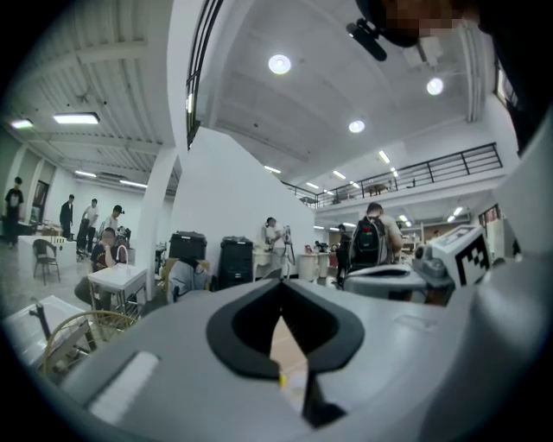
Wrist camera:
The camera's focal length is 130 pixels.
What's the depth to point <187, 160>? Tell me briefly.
240 centimetres or so.

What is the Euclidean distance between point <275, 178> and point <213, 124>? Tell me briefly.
Approximately 408 centimetres.

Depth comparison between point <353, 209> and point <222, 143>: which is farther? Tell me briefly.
It's point <353, 209>.

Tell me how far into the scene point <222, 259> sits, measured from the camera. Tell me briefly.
It's 201 centimetres away.

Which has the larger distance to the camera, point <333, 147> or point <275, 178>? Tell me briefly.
Probably point <333, 147>.

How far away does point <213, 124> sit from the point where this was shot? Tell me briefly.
Point <213, 124> sits about 464 centimetres away.

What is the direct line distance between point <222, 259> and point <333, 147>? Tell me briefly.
Close to 693 centimetres.

